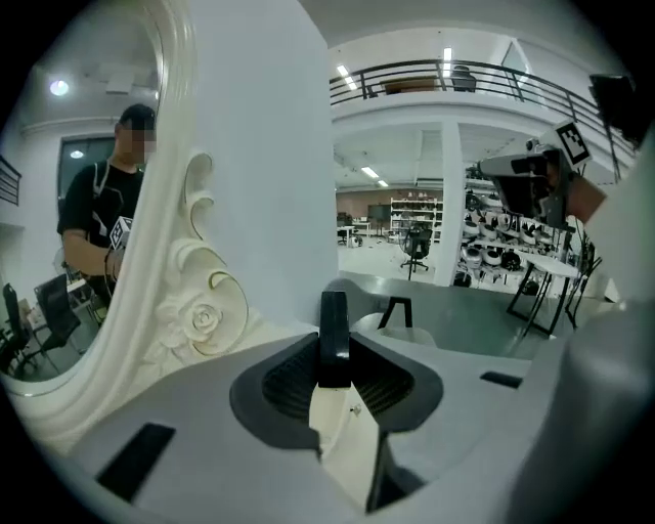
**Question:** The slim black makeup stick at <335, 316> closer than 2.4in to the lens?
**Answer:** No

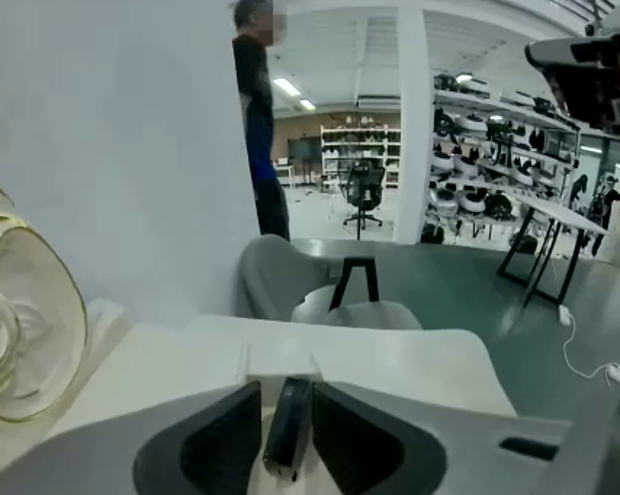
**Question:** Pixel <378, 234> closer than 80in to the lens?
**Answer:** No

